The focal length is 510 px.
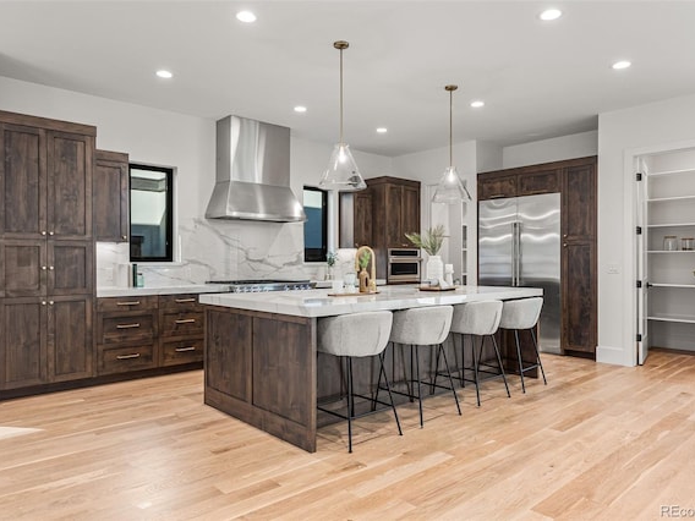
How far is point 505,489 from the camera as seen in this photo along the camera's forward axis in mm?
2494

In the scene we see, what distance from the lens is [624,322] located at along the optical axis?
5547mm

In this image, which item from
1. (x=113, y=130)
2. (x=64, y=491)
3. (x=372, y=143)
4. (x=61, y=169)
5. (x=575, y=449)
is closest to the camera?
(x=64, y=491)

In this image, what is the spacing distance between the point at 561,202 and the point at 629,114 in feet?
3.83

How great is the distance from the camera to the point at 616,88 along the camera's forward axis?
486cm

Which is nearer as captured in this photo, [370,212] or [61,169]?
[61,169]

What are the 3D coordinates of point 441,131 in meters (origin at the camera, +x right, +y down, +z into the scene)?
(1.20, -1.66, 6.51)

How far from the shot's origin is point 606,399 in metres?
4.11

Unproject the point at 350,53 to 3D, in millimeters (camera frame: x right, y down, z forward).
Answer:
(24, -1643, 4015)

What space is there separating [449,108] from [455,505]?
4253 millimetres

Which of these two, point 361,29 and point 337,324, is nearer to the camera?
point 337,324

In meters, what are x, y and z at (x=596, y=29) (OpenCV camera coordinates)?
(1.77, -1.64, 3.61)

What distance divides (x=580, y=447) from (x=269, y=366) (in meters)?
1.97

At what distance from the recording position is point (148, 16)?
3408 millimetres

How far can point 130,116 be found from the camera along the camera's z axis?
17.5 ft

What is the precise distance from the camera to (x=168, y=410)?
151 inches

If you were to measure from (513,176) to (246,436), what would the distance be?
4.82 metres

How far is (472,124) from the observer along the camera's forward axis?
20.2 feet

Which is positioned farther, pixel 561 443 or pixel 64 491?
pixel 561 443

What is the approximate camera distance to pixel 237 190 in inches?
225

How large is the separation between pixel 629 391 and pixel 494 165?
3.88 m

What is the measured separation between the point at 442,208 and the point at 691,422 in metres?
4.62

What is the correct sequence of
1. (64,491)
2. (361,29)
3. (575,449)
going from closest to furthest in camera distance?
(64,491) < (575,449) < (361,29)
